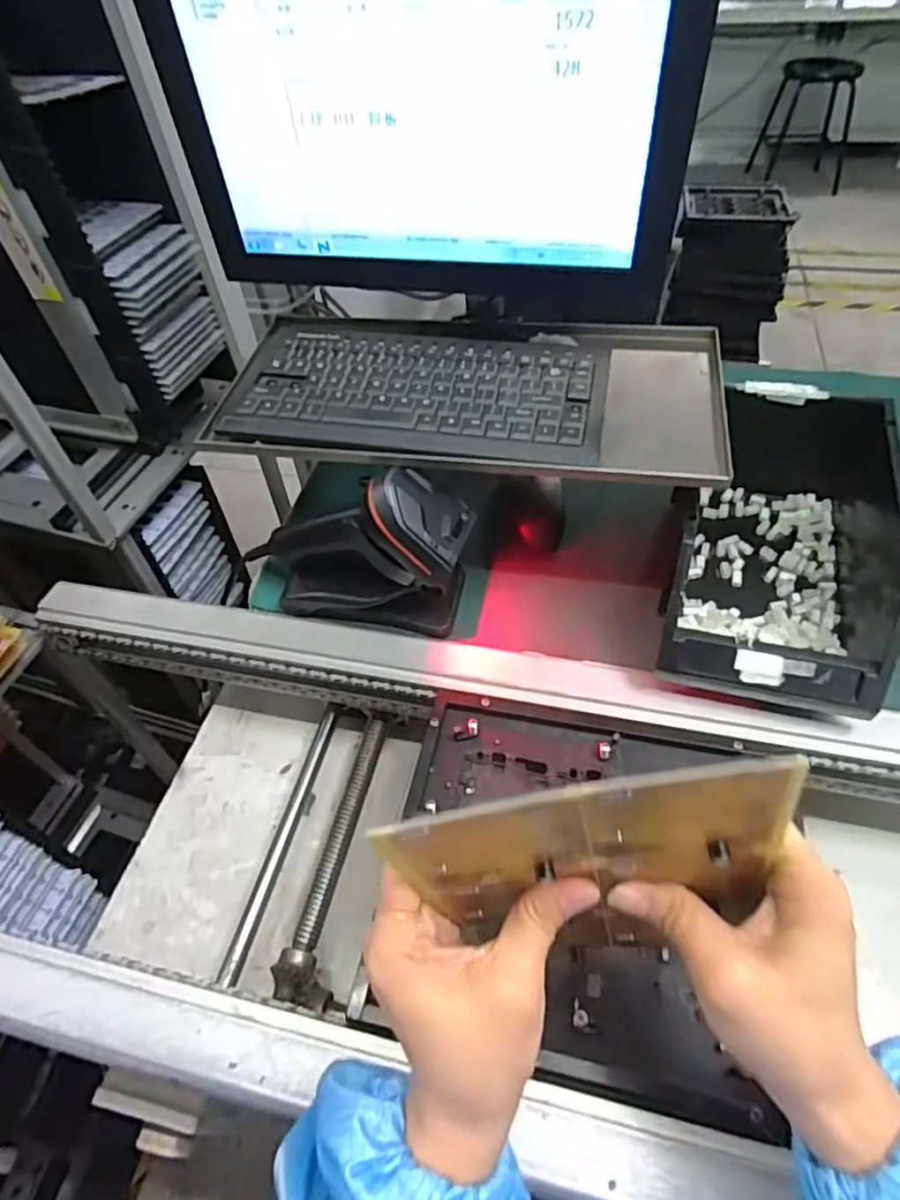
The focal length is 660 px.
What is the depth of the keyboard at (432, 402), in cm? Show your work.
Edge pixels: (241, 377), (604, 407)
True size ≈ 29.9 cm
Apparent size = √((604 − 241)² + (407 − 377)²) = 364 px
Distance = focal length × true size ÷ apparent size = 660 × 29.9 ÷ 364 = 54.2 cm
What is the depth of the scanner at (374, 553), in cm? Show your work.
Edge pixels: (247, 553), (462, 552)
True size ≈ 18.3 cm
Apparent size = √((462 − 247)² + (553 − 552)²) = 215 px
Distance = focal length × true size ÷ apparent size = 660 × 18.3 ÷ 215 = 56.2 cm
